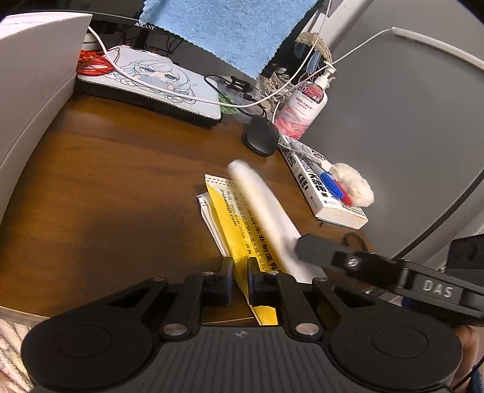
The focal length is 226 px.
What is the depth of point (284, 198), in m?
0.29
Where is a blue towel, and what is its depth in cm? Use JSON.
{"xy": [230, 30], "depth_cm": 34.6}
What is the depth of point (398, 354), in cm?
4.1
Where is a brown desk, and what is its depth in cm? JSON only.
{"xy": [121, 187], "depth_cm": 16.9}
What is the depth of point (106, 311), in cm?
6.1
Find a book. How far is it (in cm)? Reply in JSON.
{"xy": [321, 194], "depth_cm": 31.0}
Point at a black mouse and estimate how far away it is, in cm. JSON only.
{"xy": [262, 136], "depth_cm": 35.4}
